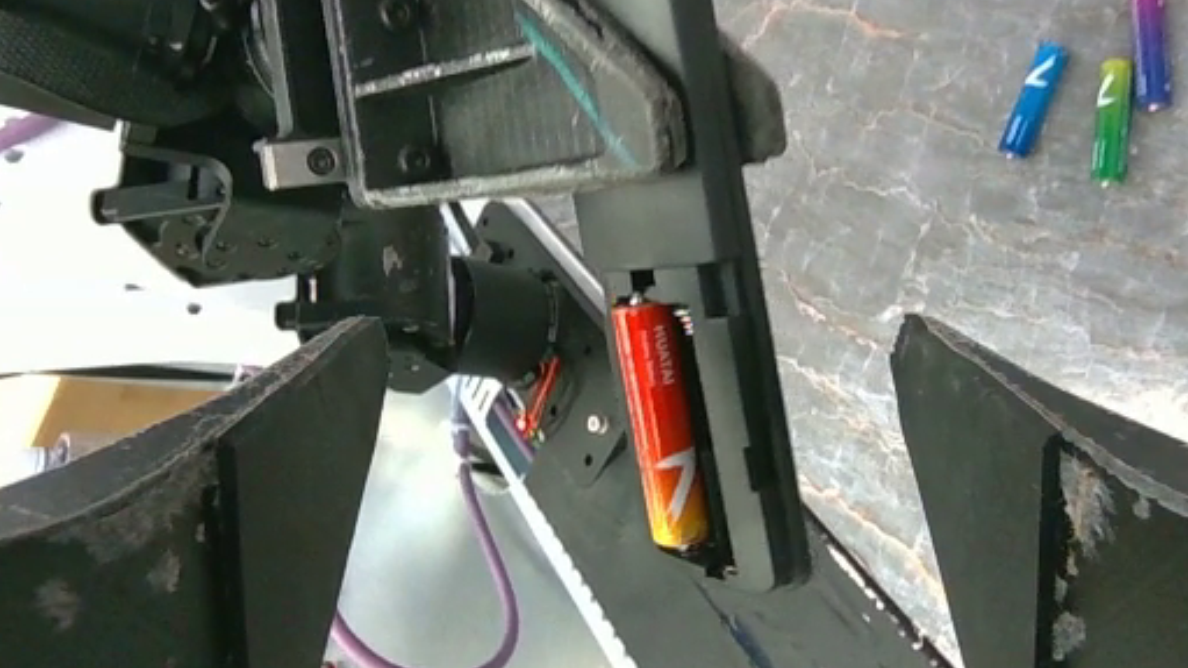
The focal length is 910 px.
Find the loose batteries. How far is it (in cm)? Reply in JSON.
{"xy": [1112, 119], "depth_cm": 30.5}
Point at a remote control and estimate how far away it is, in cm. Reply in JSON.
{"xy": [677, 61], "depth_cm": 14.0}
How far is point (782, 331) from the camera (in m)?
0.400
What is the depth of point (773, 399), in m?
0.145
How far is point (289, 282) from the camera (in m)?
0.395
